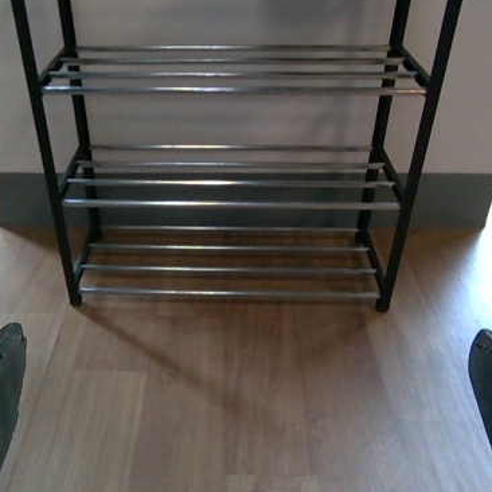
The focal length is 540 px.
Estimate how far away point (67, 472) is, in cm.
62.6
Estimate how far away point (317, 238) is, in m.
1.016
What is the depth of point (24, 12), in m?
0.608
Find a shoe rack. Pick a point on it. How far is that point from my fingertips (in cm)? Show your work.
Where the fingertips would meet: at (246, 343), depth: about 10.0 cm
Shoe rack: at (292, 243), depth: about 100.6 cm
Ahead = object depth - fingertip depth = 100.6 - 10.0 = 90.6 cm
Right of the fingertips: about 15.6 cm
Down from the fingertips: about 1.7 cm
Total distance = sqrt(ahead^2 + right^2 + down^2) = sqrt(90.6^2 + 15.6^2 + 1.7^2) = 91.9 cm
